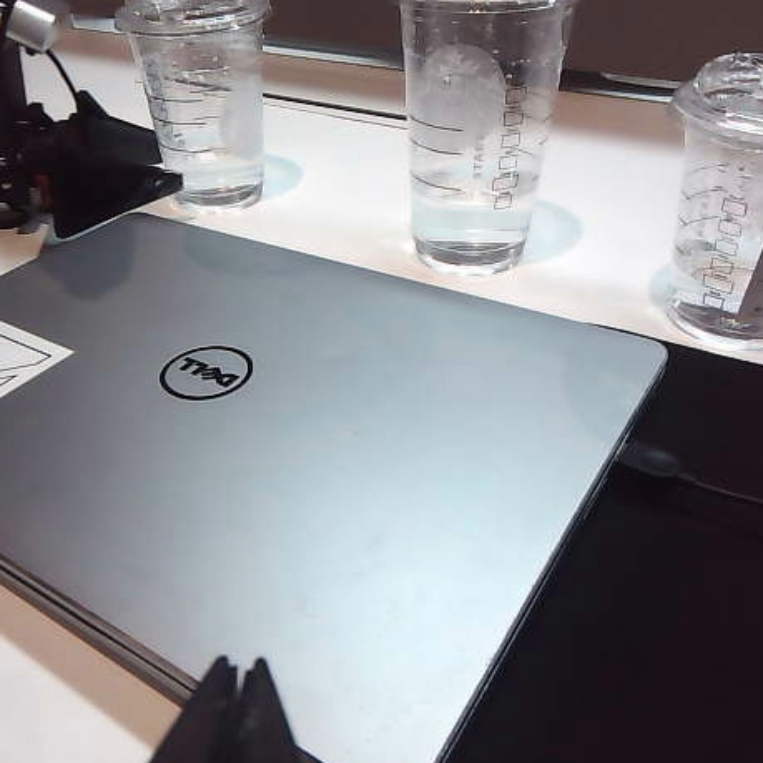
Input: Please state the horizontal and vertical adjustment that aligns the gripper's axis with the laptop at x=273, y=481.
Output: left: 9 millimetres; down: 82 millimetres
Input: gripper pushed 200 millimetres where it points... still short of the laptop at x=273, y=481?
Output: no
